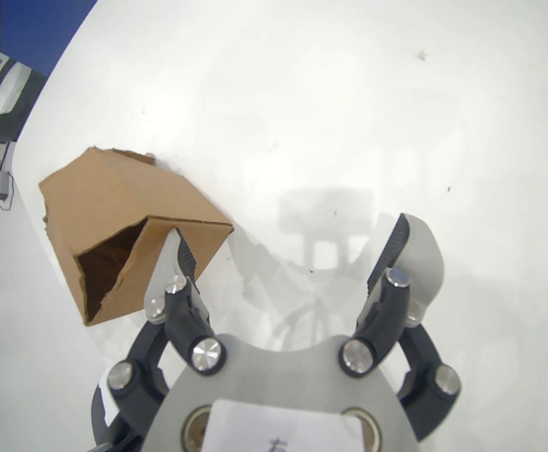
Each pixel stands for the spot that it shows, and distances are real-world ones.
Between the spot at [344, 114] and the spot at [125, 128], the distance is 9.9 inches.
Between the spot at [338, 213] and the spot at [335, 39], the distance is 6.1 inches.
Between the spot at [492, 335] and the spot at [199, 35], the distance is 14.8 inches.
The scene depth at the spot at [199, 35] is 8.7 inches.
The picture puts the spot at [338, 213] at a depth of 6.2 inches.
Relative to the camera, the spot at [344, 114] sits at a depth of 6.5 inches.
